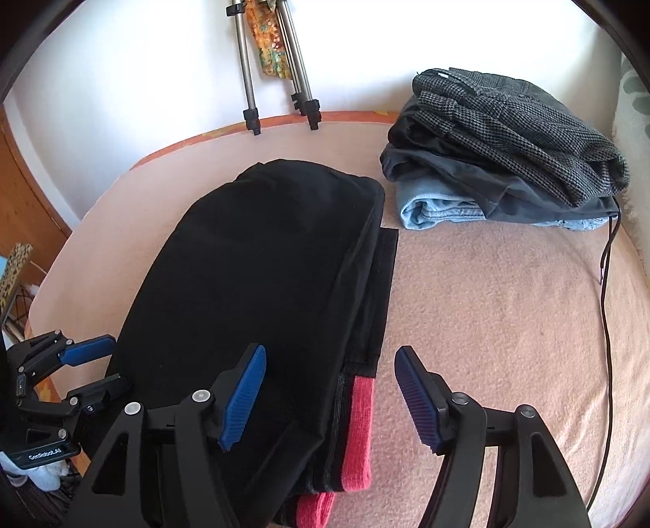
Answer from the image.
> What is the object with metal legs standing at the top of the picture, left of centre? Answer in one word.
Tripod
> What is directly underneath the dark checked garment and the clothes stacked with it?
A pink blanket or sheet
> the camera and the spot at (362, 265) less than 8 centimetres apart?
no
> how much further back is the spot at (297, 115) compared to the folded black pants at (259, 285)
approximately 25.4 centimetres
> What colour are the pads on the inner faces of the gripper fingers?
The pads are blue.
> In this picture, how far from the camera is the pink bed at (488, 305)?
approximately 14.0 centimetres
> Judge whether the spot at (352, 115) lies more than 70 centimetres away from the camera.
no
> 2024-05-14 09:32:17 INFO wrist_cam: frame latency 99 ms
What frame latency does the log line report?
99 ms
